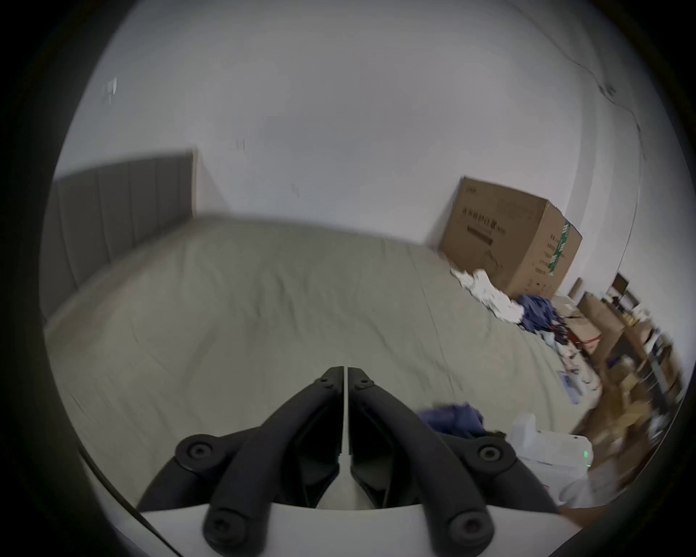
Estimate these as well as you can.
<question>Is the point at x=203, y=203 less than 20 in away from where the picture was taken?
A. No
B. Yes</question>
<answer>A.</answer>
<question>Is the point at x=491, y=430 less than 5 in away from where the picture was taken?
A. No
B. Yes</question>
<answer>A.</answer>
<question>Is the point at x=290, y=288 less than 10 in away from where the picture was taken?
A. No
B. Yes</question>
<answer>A.</answer>
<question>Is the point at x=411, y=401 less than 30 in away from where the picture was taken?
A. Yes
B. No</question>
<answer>A.</answer>
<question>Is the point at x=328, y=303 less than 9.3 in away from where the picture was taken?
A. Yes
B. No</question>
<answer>B.</answer>
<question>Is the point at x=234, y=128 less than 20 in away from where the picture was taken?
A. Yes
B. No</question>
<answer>B.</answer>
